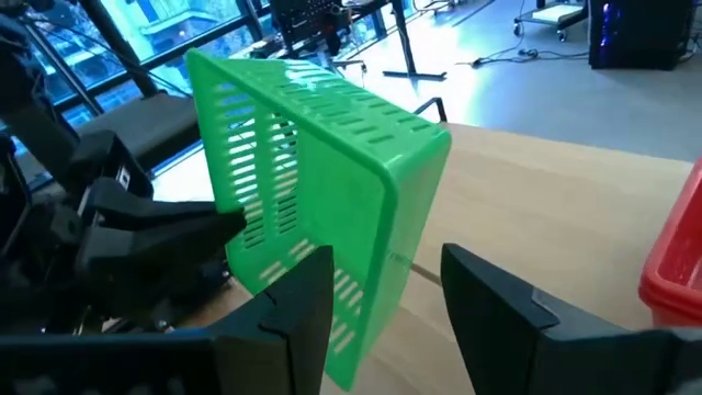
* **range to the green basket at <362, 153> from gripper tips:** 0.034 m
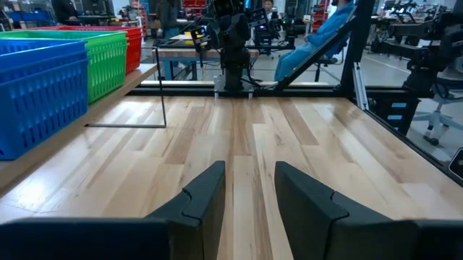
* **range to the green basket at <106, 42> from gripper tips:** 0.267 m
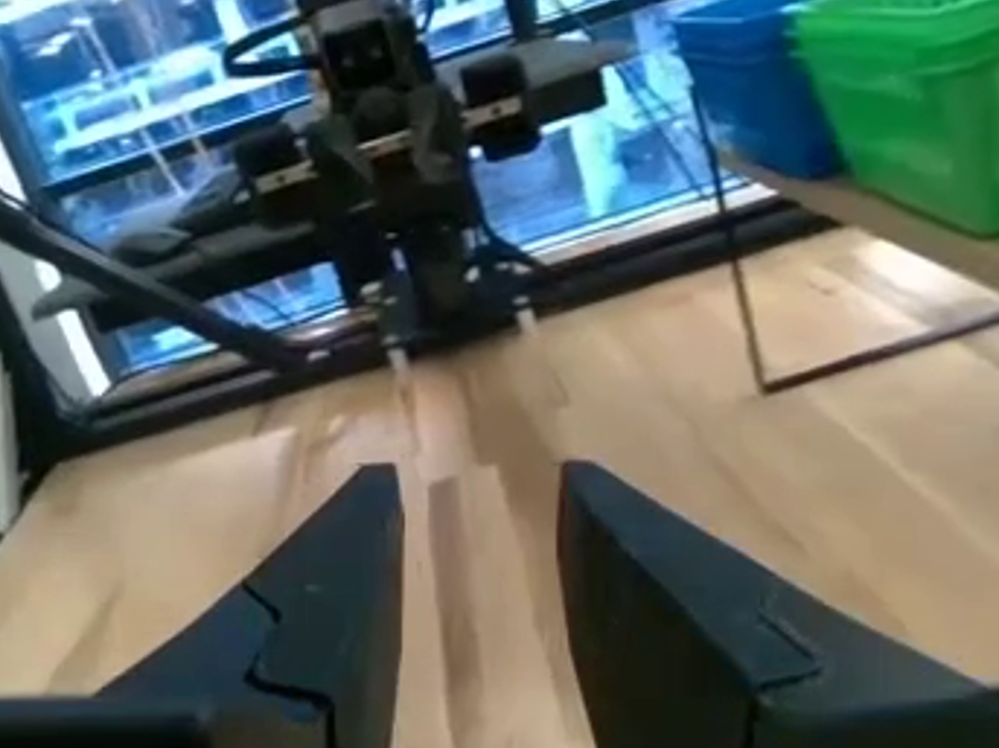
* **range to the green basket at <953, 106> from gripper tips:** 0.229 m
